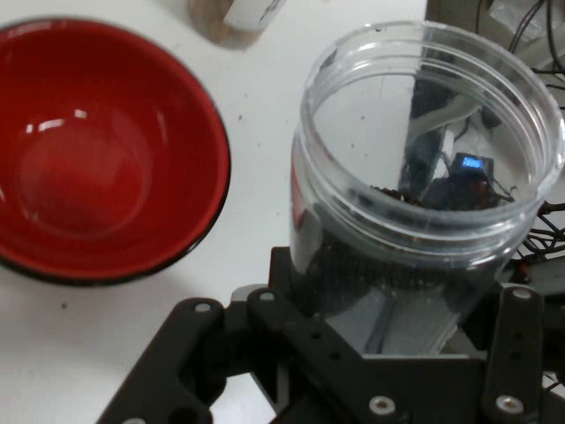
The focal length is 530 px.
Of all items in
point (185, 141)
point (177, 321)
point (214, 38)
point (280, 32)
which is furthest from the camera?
point (280, 32)

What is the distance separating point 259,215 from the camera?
1.280ft

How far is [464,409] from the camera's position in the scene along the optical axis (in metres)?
0.10

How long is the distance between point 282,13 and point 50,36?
21.1 centimetres

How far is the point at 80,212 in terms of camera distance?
333 millimetres

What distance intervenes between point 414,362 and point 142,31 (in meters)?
0.34

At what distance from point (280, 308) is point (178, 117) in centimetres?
22.9

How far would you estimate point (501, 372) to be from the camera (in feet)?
0.34

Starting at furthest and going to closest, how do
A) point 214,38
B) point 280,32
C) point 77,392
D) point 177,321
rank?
point 280,32, point 214,38, point 77,392, point 177,321

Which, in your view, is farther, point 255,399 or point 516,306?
point 255,399

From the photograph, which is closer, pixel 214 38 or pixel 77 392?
pixel 77 392

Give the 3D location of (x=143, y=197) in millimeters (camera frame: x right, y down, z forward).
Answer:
(-91, -9, 350)

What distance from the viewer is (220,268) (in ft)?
1.20

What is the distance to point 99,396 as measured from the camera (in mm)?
313

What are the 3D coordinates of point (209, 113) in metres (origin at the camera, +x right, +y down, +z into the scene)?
(-0.045, -0.060, 0.327)

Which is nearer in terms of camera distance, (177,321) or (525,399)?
(525,399)

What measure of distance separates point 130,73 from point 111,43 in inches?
0.86

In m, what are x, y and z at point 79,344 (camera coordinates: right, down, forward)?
(-0.120, 0.079, 0.316)

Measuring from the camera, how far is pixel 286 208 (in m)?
0.40

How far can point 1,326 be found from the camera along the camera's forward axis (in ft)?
0.99

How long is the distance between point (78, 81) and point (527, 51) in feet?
2.10

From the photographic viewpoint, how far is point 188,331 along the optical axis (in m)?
0.13

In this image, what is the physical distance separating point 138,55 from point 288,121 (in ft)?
0.46
